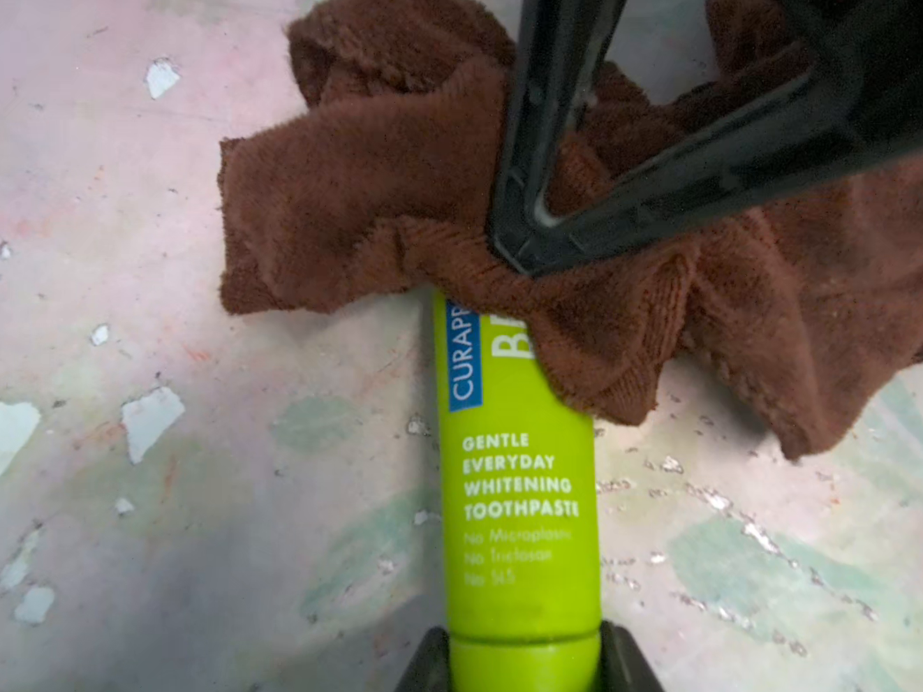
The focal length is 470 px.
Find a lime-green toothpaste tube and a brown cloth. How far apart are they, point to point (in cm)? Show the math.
Lime-green toothpaste tube: at (519, 458), depth ~ 8.6 cm
Brown cloth: at (813, 292), depth ~ 10.0 cm
Offset in the image plane ~ 7.0 cm
Depth offset = 10.0 - 8.6 = 1.4 cm
Straight-line distance = sqrt(offset in the image plane**2 + depth offset**2) = sqrt(7.0**2 + 1.4**2) = 7.1 cm
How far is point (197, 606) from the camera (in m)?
0.100
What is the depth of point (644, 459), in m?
0.110
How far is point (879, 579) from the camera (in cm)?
10.6
